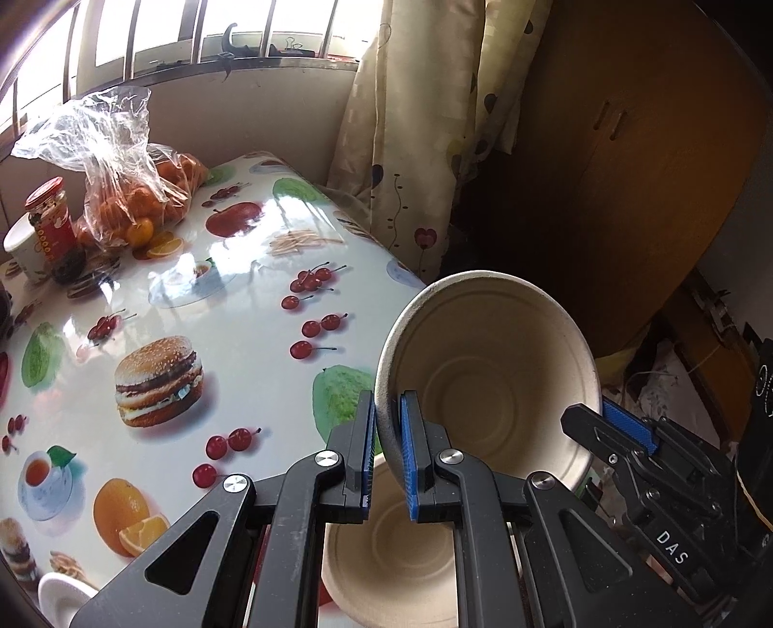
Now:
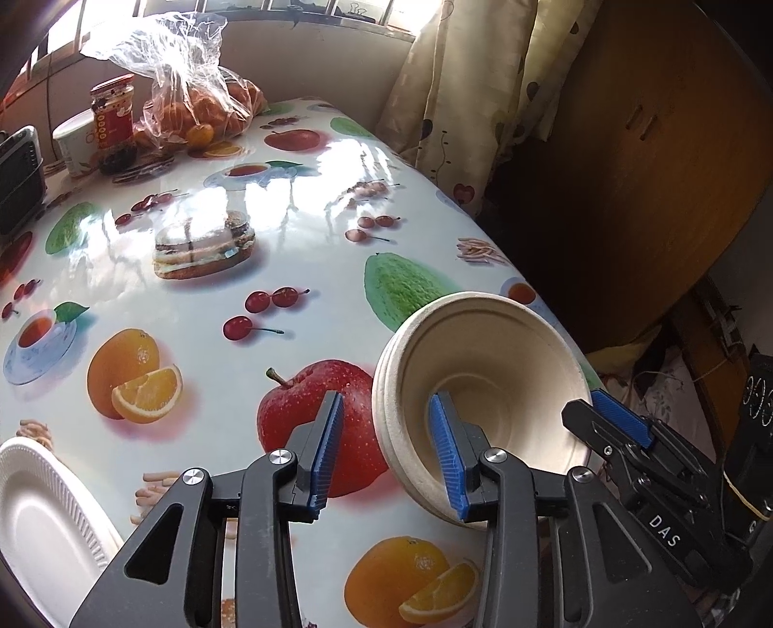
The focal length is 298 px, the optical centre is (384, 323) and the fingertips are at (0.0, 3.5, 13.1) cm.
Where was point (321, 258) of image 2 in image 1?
[269, 383]
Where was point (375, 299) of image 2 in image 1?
[325, 428]
